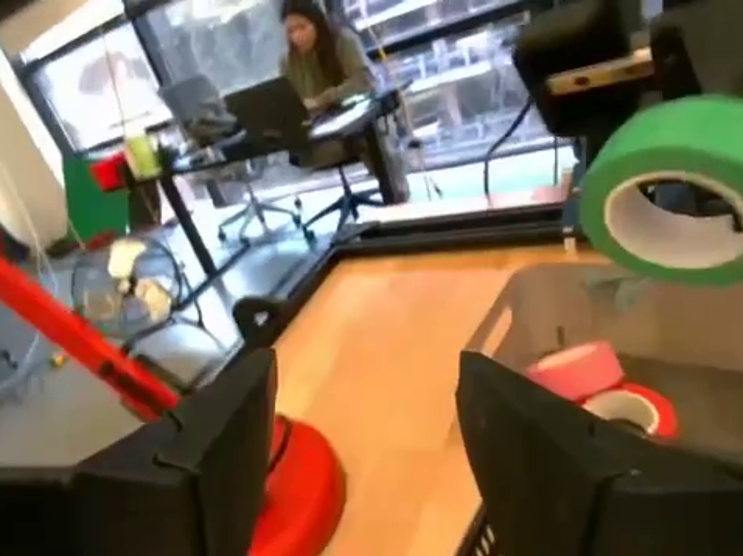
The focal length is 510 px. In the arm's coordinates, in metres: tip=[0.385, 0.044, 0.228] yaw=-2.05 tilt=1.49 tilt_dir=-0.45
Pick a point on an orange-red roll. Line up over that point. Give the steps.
Orange-red roll: at (662, 410)
Going straight down, the gripper lands: below the picture
Error right in the picture: about 0.158 m
Error up in the picture: about 0.160 m
Picture right, in the arm's axes = (cos(yaw), sin(yaw)) = (cos(-2.05), sin(-2.05)) = (-0.461, -0.887)
Picture up, in the arm's axes = (-sin(yaw), cos(yaw)) = (0.887, -0.461)
Move = error right * picture right + error up * picture up = 0.158 * (-0.461, -0.887) + 0.160 * (0.887, -0.461) = (0.069, -0.214) m
Goal = tip + move = (0.385, 0.044) + (0.069, -0.214) = (0.454, -0.170) m
Distance to move = sqrt(0.069^2 + (-0.214)^2) = 0.225 m
Lined up before moving (within 0.02 m)? 0.225 >= 0.02, so no
